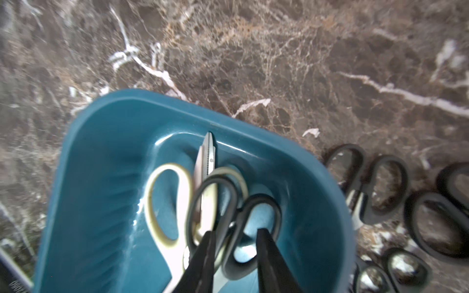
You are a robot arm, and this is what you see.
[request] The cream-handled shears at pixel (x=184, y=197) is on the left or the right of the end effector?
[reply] Left
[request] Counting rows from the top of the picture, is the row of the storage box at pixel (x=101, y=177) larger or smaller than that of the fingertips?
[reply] Smaller
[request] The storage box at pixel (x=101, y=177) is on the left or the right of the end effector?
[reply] Left
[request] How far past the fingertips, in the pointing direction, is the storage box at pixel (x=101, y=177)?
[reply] 3.4 centimeters
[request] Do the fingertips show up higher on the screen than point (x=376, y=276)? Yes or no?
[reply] Yes
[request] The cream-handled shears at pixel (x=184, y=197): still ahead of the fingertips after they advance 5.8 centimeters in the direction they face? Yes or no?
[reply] No
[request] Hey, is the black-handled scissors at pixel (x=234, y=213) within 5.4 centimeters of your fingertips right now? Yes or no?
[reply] Yes
